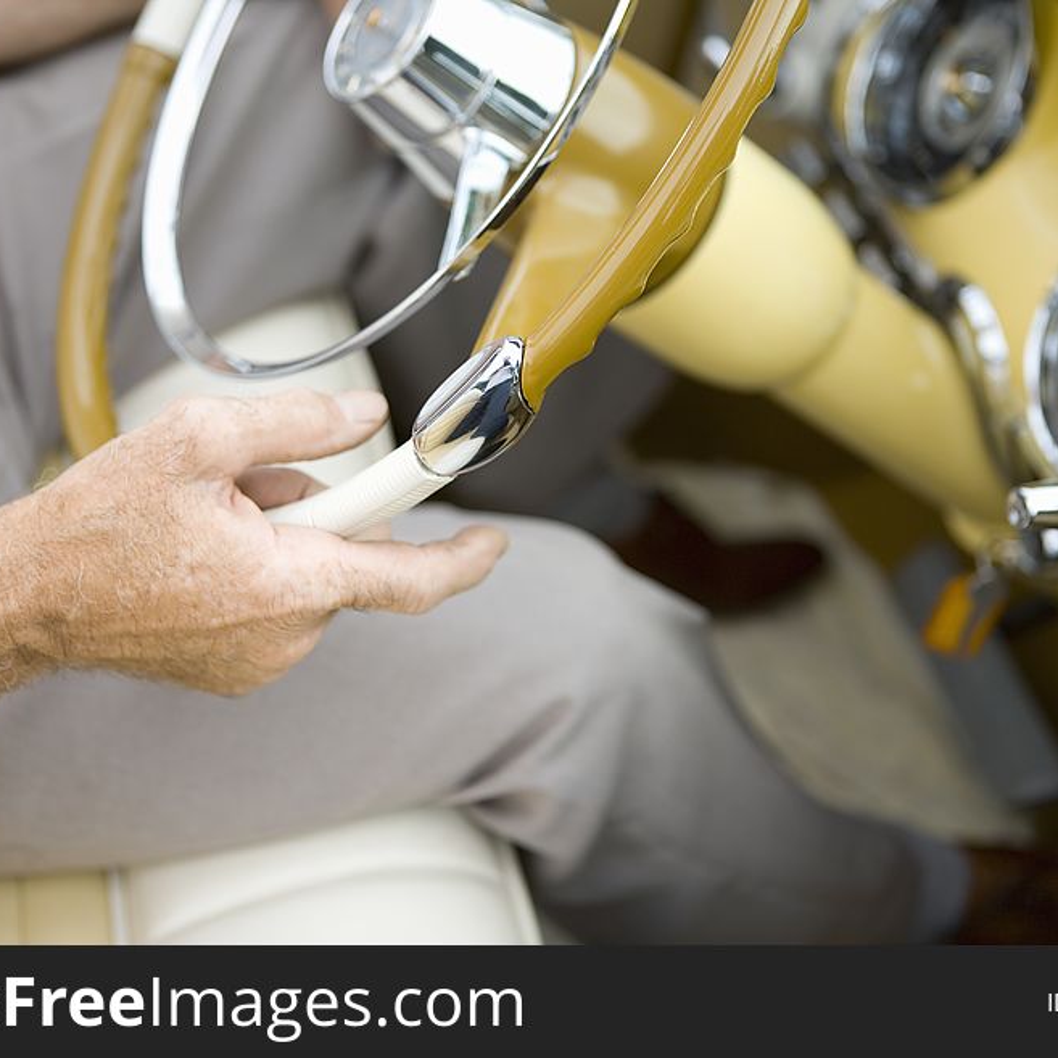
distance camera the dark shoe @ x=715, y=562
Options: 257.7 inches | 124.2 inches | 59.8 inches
59.8 inches
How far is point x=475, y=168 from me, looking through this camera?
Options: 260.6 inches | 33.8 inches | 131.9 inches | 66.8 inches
33.8 inches
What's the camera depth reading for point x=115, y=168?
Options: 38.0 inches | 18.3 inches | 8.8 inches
38.0 inches
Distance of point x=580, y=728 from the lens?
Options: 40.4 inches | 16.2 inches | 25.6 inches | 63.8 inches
40.4 inches
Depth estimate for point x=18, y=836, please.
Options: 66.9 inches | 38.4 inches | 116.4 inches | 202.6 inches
38.4 inches
